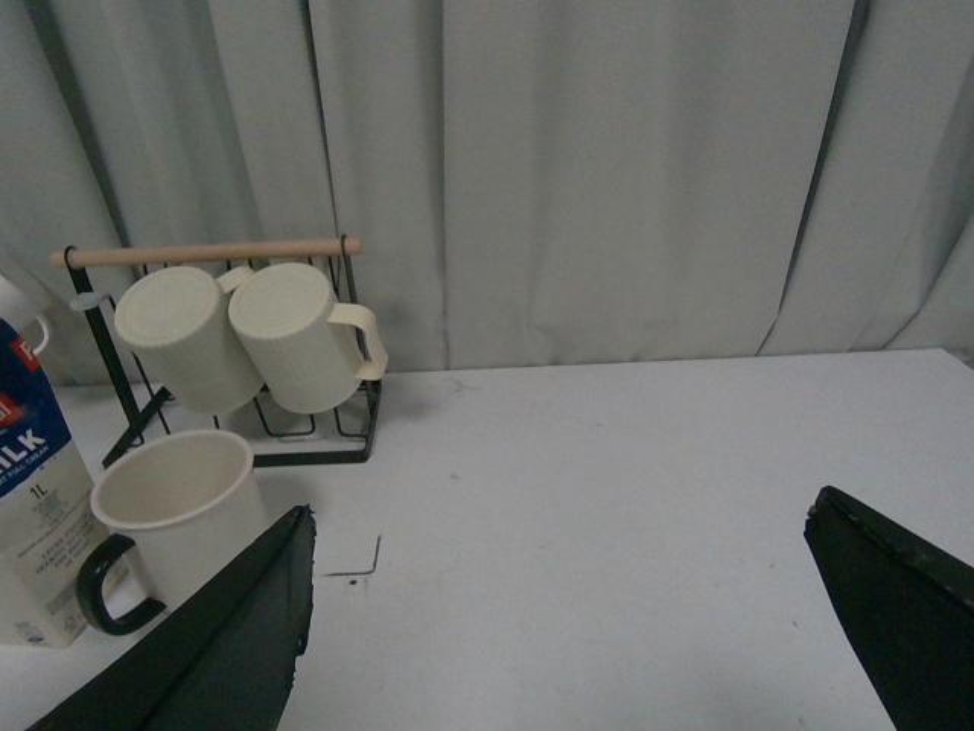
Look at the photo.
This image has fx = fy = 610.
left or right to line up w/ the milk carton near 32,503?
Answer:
Left
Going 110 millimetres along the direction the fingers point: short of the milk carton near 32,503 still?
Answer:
Yes
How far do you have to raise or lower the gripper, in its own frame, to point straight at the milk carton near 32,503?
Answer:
164 millimetres down
